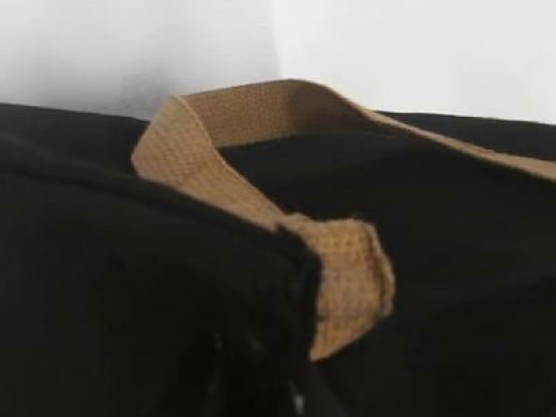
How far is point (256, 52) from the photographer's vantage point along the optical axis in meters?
0.275

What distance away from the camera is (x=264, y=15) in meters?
0.277

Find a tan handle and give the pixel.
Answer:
[212,175]

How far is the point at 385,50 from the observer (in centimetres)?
33.0

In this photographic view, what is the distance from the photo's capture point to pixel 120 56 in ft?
0.761

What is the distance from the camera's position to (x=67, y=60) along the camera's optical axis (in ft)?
0.718

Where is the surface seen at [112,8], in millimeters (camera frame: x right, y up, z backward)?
(-58, 70, -230)

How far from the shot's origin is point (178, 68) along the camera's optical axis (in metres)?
0.249

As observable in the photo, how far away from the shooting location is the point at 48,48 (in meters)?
0.215

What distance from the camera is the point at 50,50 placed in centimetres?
21.5
